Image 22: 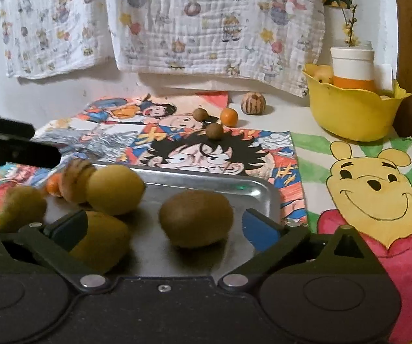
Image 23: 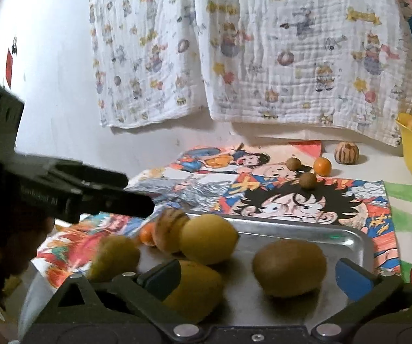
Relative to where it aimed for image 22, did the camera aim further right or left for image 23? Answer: Left
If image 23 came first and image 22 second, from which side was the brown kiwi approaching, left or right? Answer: Right
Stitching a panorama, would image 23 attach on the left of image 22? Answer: Yes
